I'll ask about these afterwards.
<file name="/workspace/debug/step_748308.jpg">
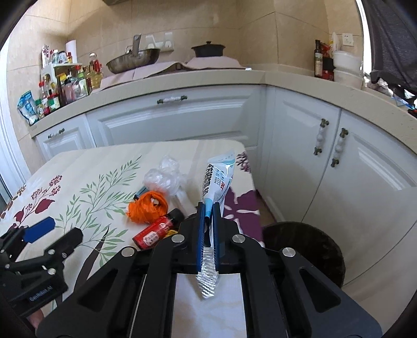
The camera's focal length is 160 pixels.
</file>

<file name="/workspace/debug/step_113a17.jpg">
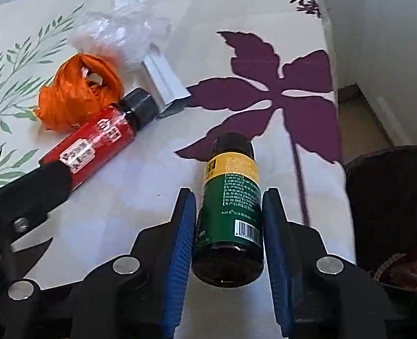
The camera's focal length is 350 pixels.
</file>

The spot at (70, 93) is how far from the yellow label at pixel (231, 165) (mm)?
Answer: Around 103 mm.
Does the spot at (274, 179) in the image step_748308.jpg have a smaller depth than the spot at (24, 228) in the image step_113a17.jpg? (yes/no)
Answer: No.
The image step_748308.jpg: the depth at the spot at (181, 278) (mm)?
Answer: Around 137 mm.
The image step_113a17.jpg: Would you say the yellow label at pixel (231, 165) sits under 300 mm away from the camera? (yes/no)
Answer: Yes.
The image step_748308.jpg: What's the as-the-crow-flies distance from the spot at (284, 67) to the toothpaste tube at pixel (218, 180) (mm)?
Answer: Around 790 mm.
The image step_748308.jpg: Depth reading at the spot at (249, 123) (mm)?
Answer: Around 716 mm.
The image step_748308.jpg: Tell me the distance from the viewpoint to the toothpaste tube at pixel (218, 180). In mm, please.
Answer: Around 155 mm.
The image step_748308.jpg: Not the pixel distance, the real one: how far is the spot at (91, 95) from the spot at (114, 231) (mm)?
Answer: Around 577 mm.
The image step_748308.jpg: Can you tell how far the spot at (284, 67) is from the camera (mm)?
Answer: Around 628 mm.
